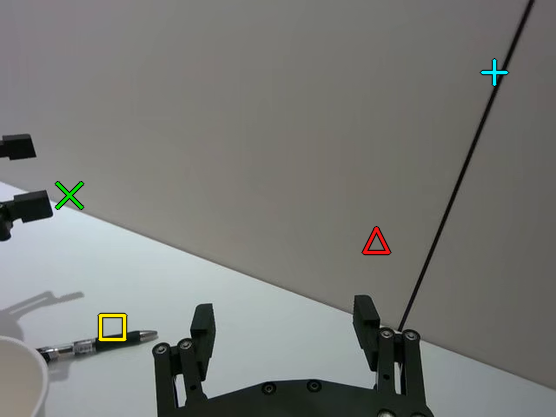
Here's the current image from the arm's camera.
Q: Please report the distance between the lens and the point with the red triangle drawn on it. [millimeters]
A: 367 mm.
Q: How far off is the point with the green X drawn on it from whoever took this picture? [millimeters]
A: 539 mm.
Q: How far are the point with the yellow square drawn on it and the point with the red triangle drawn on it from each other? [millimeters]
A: About 287 mm.
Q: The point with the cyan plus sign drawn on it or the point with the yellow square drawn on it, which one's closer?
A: The point with the cyan plus sign drawn on it sits closer.
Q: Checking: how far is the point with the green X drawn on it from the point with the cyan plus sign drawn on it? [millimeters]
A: 576 mm or so.
